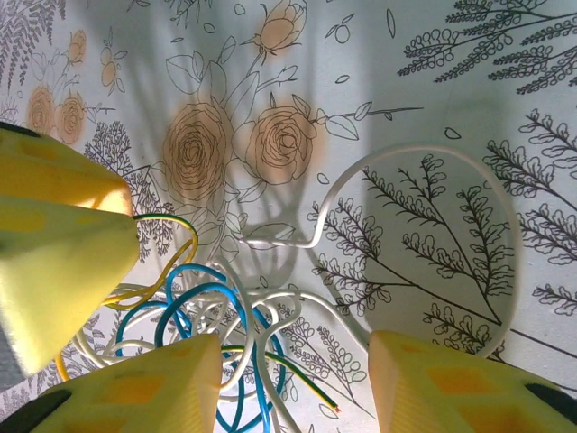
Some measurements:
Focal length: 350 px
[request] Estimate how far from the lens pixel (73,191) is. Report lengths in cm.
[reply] 10.9 centimeters
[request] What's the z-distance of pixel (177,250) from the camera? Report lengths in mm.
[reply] 145 millimeters
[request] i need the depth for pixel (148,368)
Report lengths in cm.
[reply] 7.2 centimeters
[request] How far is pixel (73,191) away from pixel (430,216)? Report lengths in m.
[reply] 0.106 meters
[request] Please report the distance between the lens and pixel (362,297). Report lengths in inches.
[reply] 3.9 inches
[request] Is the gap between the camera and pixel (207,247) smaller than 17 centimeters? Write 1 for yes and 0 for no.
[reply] 1
